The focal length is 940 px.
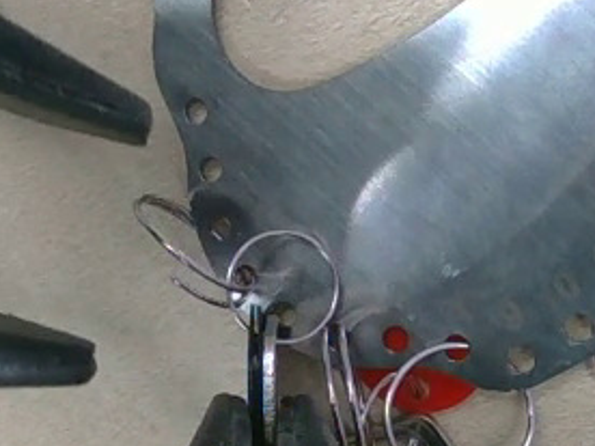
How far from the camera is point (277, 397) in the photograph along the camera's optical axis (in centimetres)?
15.4

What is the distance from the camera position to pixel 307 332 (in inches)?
5.87

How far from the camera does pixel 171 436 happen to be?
0.168 meters

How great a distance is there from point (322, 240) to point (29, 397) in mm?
71

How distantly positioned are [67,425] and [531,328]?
3.58 inches

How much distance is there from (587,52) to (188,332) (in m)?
0.079

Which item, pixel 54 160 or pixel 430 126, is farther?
pixel 54 160

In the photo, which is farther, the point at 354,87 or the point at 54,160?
the point at 54,160

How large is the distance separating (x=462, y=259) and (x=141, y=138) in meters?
0.052

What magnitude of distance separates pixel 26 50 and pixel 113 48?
0.056 meters

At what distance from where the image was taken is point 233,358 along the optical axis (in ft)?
0.527

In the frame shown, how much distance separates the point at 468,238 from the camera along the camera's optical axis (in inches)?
5.55

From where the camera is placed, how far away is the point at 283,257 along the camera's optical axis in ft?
0.499

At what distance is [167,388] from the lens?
0.547 ft

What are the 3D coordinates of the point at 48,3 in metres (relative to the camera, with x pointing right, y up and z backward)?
(-0.043, 0.038, -0.165)

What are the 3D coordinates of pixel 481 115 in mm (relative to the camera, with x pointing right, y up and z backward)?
(27, 15, -139)

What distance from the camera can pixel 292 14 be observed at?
149mm

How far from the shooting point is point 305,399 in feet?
0.455

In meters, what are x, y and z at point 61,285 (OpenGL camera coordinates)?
(-0.044, -0.012, -0.172)

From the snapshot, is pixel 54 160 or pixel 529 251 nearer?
pixel 529 251
